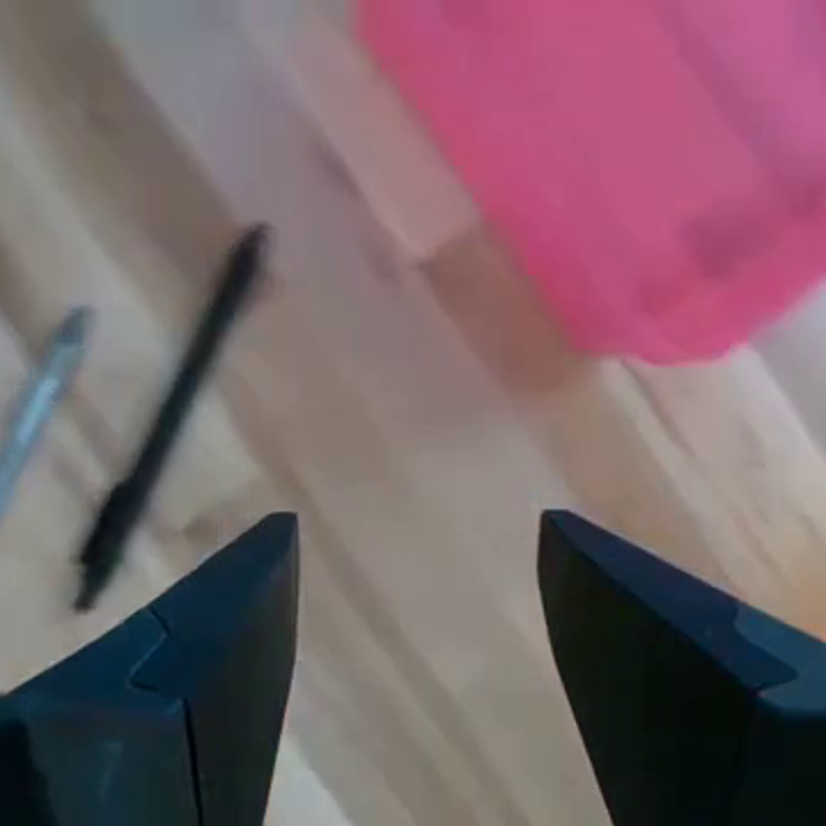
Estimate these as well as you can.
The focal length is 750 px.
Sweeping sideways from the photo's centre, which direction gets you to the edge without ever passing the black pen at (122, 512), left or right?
right

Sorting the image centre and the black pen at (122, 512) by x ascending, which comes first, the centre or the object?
the object

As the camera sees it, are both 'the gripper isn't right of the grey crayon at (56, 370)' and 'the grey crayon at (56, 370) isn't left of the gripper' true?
no

